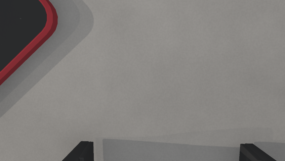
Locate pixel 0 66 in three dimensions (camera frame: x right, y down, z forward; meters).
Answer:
(-0.064, -0.006, 0.095)

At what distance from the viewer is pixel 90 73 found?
4.02 inches

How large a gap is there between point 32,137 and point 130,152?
0.051 m

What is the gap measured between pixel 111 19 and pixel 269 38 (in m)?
0.074

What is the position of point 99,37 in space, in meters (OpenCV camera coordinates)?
(-0.021, -0.021, 0.100)

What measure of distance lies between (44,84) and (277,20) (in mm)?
115

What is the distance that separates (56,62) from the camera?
0.102 meters

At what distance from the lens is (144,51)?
0.327 feet

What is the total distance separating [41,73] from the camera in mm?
103

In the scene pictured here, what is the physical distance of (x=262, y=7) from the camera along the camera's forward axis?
9.5cm

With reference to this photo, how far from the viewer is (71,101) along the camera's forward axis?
104 millimetres

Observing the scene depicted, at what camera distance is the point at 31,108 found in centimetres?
10.6

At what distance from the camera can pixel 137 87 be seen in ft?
0.336

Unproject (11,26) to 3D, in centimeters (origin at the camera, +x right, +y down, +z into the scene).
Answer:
(-5.8, -2.4, 9.2)

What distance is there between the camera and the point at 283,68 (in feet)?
0.324
